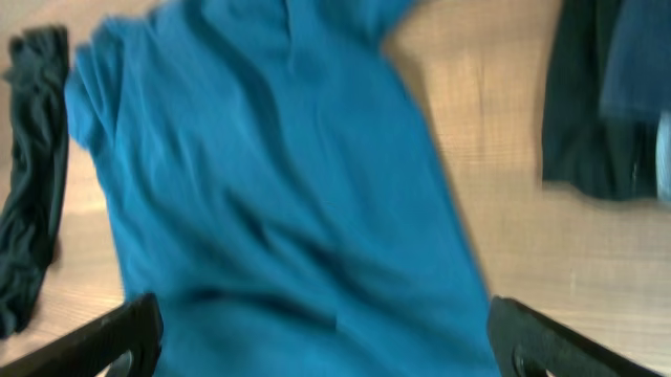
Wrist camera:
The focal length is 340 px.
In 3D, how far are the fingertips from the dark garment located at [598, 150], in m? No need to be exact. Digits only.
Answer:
0.23
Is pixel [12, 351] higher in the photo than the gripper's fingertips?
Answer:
no
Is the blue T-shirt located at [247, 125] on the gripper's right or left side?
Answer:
left
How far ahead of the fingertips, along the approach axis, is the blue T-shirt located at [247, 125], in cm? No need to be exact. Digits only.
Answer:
31
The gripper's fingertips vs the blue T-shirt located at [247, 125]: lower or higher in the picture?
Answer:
lower
